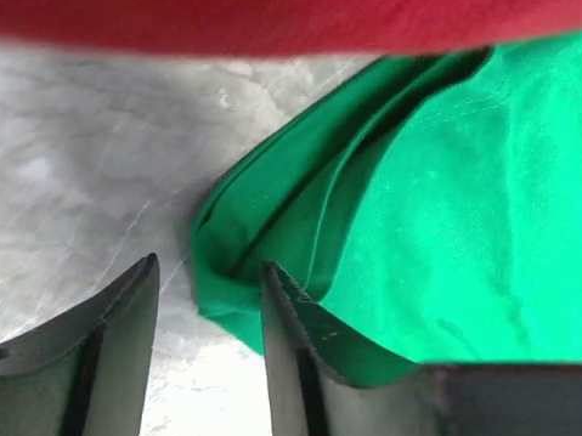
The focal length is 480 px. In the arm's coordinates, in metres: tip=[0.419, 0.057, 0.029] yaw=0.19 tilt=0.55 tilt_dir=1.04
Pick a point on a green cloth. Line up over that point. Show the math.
Green cloth: pixel (439, 200)
Going straight down, the gripper lands at: (194, 246)
Error right in the picture ≈ 0.100 m
Error up in the picture ≈ 0.002 m
Picture right, in the arm's axes = (cos(yaw), sin(yaw)) = (cos(0.19), sin(0.19)) = (0.982, 0.189)
Picture up, in the arm's axes = (-sin(yaw), cos(yaw)) = (-0.189, 0.982)
Move = error right · picture right + error up · picture up = 0.100 · (0.982, 0.189) + 0.002 · (-0.189, 0.982) = (0.098, 0.021) m
Goal = tip + move = (0.419, 0.057) + (0.098, 0.021) = (0.517, 0.078) m
Length of the move = √(0.098² + 0.021²) = 0.100 m
Lined up to begin with (within 0.02 m)? 0.100 ≥ 0.02, so no
